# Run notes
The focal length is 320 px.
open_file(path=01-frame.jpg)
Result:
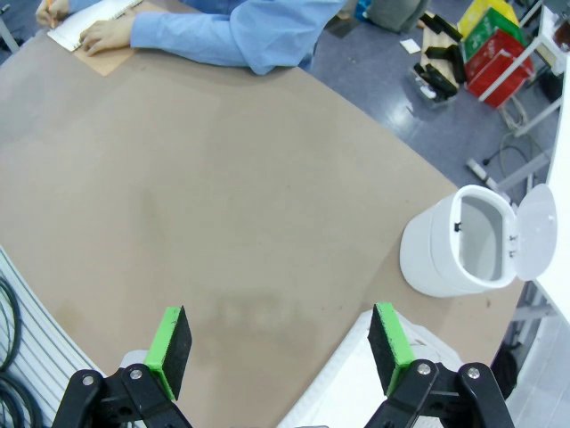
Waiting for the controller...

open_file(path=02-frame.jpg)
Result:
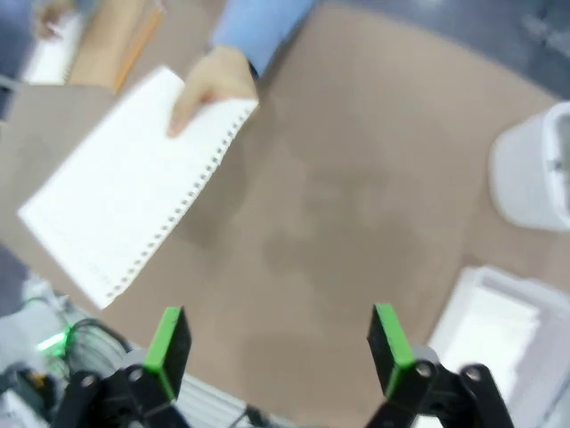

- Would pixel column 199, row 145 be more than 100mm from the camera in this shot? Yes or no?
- Yes
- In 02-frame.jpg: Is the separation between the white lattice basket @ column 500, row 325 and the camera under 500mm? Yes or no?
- Yes
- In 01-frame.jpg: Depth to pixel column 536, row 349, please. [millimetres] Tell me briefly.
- About 1265mm.
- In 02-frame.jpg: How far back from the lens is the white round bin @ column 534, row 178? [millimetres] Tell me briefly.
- The camera is 250mm from the white round bin @ column 534, row 178.
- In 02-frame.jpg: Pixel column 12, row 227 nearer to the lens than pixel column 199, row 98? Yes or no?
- No
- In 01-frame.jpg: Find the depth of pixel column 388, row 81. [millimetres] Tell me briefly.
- I'd estimate 1753mm.
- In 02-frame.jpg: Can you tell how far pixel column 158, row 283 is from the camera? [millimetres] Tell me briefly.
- The depth is 445mm.
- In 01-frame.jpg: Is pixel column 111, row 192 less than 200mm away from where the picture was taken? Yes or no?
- No
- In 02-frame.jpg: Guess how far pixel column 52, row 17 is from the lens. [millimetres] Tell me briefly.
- Maybe 397mm.
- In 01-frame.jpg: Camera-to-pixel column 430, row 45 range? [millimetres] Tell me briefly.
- The depth is 1870mm.
